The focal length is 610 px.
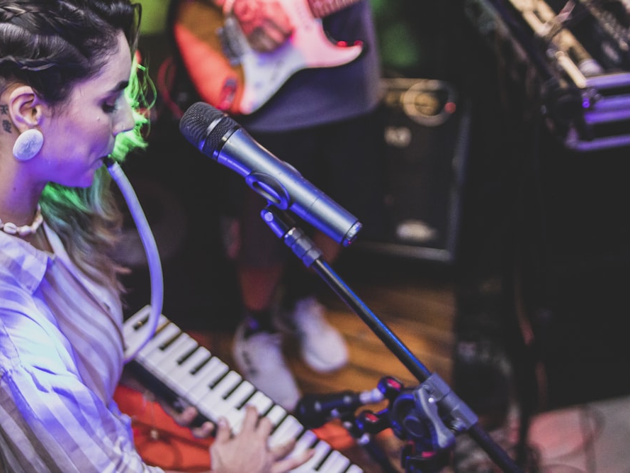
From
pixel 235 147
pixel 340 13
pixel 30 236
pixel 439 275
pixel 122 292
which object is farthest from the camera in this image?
pixel 439 275

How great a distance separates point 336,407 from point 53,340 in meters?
0.58

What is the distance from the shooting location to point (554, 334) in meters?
2.43

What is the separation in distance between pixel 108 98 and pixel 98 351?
562 millimetres

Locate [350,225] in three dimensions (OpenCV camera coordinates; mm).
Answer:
(60, -19, 1038)

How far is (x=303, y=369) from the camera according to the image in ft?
8.73

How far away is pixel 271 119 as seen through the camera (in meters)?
2.11

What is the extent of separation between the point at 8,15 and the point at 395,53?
224cm

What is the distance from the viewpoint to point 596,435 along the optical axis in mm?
2336

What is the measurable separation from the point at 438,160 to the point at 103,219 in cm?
177

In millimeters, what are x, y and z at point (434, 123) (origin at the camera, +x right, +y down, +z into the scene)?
(554, -528, 2876)

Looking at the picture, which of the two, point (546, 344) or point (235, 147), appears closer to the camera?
point (235, 147)

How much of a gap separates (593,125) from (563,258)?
0.71 m

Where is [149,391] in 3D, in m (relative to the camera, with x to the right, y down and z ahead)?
(-0.42, 0.40, 1.57)

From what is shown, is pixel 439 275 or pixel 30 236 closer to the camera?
pixel 30 236

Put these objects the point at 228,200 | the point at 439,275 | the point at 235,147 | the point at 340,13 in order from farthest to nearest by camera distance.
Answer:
the point at 439,275 → the point at 228,200 → the point at 340,13 → the point at 235,147

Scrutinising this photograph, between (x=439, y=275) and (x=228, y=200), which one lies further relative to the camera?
(x=439, y=275)

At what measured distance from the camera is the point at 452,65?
2.95 m

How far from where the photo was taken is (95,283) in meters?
1.44

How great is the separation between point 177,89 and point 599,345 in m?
1.88

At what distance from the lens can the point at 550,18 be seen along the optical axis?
1921mm

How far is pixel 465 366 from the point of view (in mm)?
2612

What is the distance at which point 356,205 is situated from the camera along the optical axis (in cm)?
245
